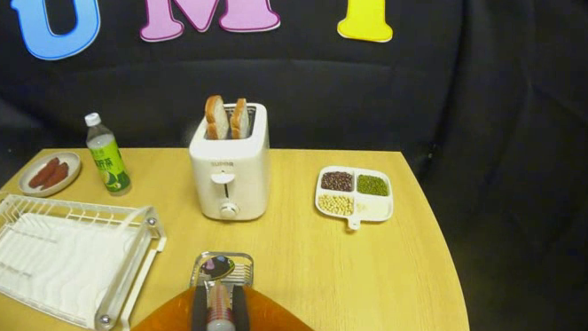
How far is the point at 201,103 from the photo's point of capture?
2.407 ft

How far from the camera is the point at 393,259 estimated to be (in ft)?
1.41

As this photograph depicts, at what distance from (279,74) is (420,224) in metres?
0.52

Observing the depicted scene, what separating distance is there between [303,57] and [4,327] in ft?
3.02

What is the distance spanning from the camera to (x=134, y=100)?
2.279 feet

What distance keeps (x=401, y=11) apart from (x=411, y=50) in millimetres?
129

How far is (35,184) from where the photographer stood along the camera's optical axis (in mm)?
517

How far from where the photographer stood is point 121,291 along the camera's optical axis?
0.31 meters

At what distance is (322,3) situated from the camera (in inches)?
23.77

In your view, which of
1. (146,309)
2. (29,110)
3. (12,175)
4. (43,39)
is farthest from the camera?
(12,175)

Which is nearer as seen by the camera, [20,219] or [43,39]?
[20,219]

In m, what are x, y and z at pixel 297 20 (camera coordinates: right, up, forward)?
(0.030, 0.400, 0.629)

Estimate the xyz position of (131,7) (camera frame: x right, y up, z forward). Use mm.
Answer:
(-363, 457, 529)

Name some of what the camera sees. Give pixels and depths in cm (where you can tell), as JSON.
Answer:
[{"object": "mesh basket", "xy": [223, 268]}, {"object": "bench", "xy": [357, 270], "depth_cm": 40.9}, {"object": "toaster", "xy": [229, 171], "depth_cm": 43.3}, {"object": "bottle", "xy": [107, 154], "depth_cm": 48.3}]

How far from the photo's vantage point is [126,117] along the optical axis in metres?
0.72

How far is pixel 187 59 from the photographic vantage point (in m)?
0.65

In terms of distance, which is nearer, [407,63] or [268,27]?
[268,27]

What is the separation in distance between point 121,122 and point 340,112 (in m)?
0.64
